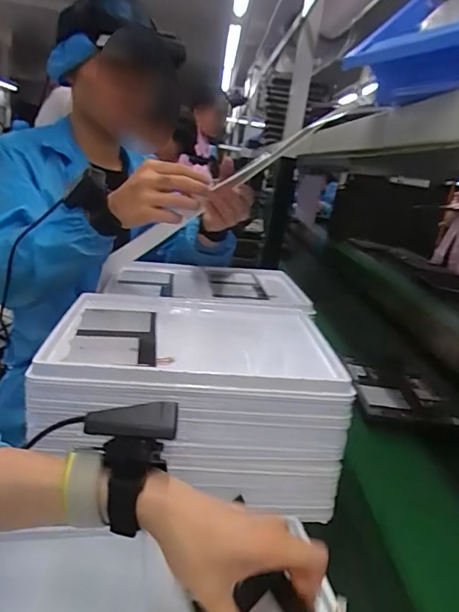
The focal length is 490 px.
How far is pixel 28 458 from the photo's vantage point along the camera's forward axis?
1.243ft

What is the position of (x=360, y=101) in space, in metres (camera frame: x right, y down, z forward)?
(0.188, -0.294, 0.702)

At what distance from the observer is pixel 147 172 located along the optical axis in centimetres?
66.3

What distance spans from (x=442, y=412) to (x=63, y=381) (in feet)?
1.955

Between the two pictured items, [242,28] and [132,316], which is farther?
[242,28]

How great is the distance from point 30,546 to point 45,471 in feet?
0.491

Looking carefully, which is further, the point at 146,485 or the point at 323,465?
the point at 323,465

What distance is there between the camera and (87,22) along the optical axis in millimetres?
825

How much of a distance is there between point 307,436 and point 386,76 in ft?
1.500

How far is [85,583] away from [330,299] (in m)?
1.526

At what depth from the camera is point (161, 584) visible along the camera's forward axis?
44.2 cm

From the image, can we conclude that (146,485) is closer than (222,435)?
Yes

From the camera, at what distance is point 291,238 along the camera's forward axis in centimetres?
274.3

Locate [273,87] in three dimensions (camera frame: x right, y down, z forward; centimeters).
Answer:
(18.8, -93.5, 209.5)

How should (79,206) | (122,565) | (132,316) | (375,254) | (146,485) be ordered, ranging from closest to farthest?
(146,485)
(122,565)
(132,316)
(79,206)
(375,254)

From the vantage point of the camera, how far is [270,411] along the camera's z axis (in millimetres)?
491

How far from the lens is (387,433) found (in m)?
0.751

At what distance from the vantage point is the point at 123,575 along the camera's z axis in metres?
0.449

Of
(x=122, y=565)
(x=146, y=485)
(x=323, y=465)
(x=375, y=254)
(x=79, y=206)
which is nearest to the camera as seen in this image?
(x=146, y=485)

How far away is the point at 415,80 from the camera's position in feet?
1.974

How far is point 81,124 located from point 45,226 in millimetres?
303

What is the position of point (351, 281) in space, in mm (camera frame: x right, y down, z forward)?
(467, -93, 1867)

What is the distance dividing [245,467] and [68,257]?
1.314ft
